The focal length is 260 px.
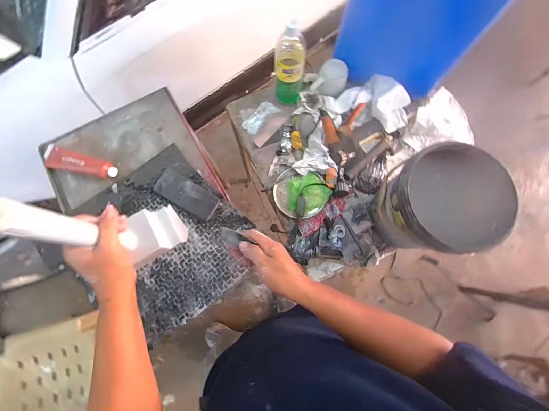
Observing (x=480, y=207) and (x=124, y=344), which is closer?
(x=124, y=344)

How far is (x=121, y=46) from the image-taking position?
804mm

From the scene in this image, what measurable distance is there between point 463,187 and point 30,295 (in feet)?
6.213

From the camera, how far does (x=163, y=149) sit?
61.9cm

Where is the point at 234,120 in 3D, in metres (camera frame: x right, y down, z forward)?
(-0.124, -0.263, 0.823)

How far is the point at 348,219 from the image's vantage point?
0.733m

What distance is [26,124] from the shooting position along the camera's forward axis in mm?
770

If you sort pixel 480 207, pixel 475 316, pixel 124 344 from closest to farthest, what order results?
1. pixel 124 344
2. pixel 480 207
3. pixel 475 316

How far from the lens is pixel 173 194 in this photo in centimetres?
57.5

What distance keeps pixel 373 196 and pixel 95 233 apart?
2.157 ft

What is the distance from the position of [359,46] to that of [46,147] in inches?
34.60

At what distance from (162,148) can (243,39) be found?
2.434 feet

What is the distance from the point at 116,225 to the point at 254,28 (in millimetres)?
1044

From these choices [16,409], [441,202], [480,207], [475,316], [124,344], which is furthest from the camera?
[475,316]

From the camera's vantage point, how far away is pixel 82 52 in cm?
75.0

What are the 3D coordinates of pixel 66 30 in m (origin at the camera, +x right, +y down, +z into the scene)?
(-0.557, -0.469, 0.710)

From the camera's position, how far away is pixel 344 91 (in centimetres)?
77.7

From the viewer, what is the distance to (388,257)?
1454mm

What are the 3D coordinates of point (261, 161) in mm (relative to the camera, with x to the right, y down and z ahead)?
(-39, -131, 793)

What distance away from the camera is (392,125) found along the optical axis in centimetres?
75.6

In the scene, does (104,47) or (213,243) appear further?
(104,47)

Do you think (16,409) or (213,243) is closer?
(213,243)

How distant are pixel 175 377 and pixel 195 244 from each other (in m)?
1.171
